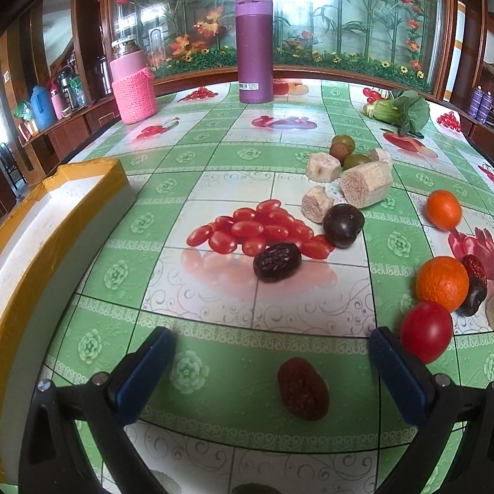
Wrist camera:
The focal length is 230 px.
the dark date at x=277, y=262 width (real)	27 millimetres
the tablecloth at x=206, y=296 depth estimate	126 millimetres
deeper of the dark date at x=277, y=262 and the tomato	the dark date
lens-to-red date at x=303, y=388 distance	86 millimetres
